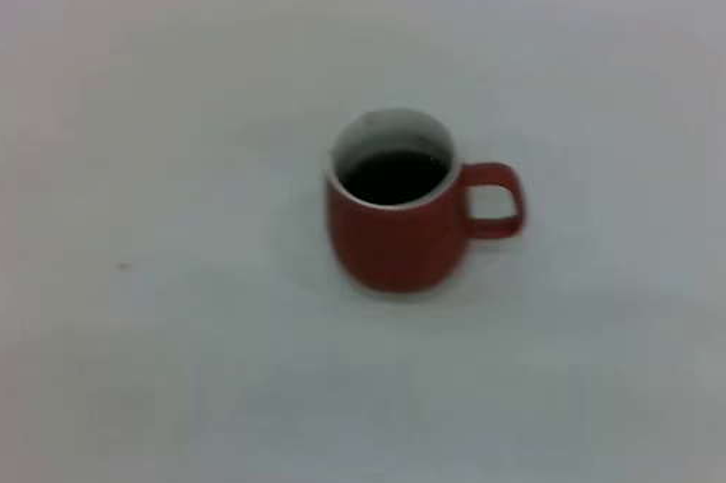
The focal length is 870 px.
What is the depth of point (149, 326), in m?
0.56
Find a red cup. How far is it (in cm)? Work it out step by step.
Pixel: (399, 220)
Edges: (361, 116), (457, 264)
Size in the image = √((457 - 361)² + (264 - 116)²) = 176 px
True size ≈ 10.9 cm
Distance = focal length · true size / size in the image = 870 · 10.9 / 176 = 53.9 cm
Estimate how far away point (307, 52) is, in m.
0.67
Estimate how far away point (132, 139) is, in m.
0.63
